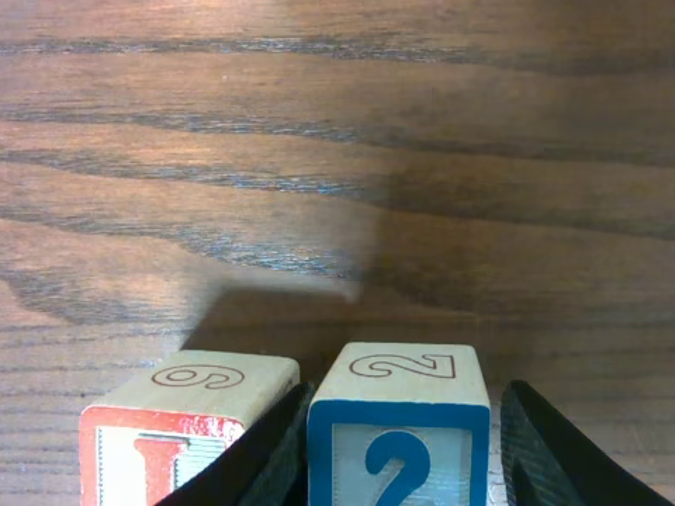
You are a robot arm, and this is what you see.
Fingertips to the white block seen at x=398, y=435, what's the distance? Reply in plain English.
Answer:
I'd put it at 0.9 inches.
